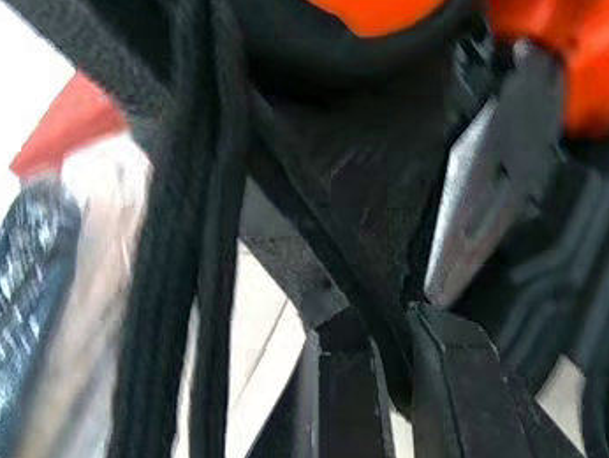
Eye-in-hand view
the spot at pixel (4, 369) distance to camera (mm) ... 293
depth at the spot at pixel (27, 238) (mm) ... 335
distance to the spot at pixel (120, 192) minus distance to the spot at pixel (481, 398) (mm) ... 286
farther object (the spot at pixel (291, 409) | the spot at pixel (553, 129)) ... spot at pixel (553, 129)
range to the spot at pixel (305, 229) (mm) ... 80
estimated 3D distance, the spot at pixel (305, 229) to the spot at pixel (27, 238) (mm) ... 286
